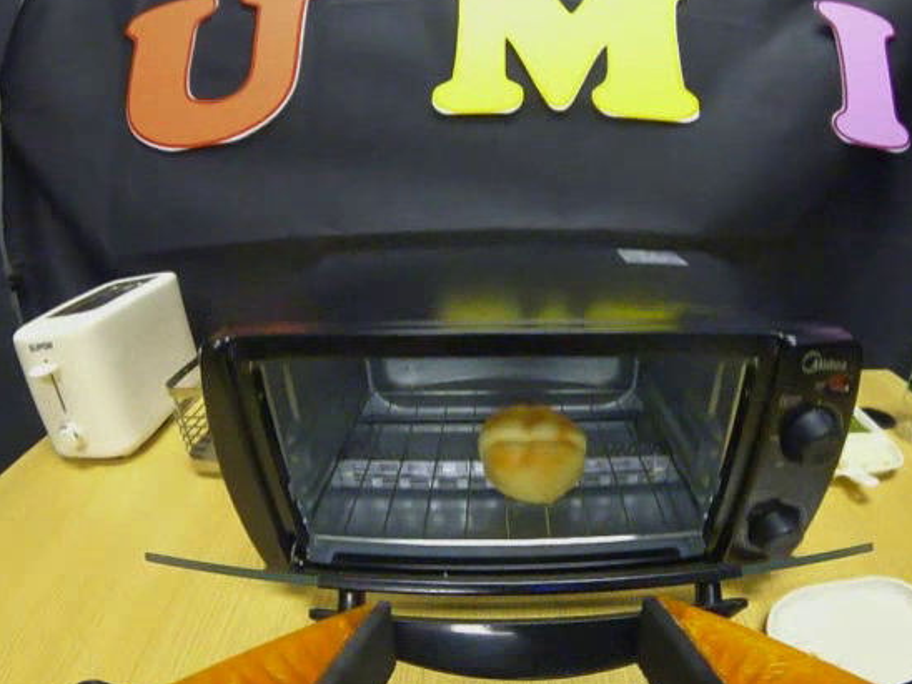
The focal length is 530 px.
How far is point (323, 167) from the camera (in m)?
0.542
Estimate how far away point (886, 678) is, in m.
0.207
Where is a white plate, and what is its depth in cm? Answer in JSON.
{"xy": [869, 624], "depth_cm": 24.9}
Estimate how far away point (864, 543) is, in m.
0.319
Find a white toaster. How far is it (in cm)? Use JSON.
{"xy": [102, 342], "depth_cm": 35.5}
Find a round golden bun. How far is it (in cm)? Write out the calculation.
Position in the image: (531, 451)
Edge pixels: (478, 442), (582, 463)
Apparent size = √((582 - 478)² + (463 - 442)²) = 106 px
Real size ≈ 6.3 cm
Distance = focal length · real size / apparent size = 530 · 6.3 / 106 = 31.5 cm
